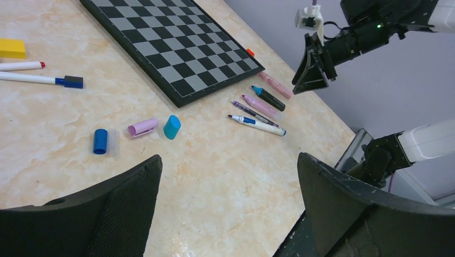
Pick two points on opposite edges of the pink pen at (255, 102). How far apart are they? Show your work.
True size ~ 10.4 cm
Edge pixels: (242, 94), (280, 117)
Size in pixels = sqrt((280 - 242)**2 + (117 - 94)**2) = 44 px
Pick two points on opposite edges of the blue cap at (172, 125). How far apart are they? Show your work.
True size ~ 3.5 cm
Edge pixels: (167, 137), (177, 117)
Size in pixels = sqrt((177 - 167)**2 + (137 - 117)**2) = 22 px
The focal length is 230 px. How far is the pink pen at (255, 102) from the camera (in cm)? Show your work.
Depth = focal length * true size / size in pixels = 230 * 10.4 / 44 = 54.4 cm
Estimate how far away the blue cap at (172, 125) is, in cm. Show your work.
Depth = focal length * true size / size in pixels = 230 * 3.5 / 22 = 36.6 cm
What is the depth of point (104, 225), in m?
0.079
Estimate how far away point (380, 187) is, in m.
0.458
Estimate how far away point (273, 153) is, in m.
0.465
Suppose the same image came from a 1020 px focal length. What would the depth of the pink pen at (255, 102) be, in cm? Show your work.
Depth = focal length * true size / size in pixels = 1020 * 10.4 / 44 = 241.1 cm
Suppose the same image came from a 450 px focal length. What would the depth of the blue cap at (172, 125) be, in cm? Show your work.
Depth = focal length * true size / size in pixels = 450 * 3.5 / 22 = 71.6 cm
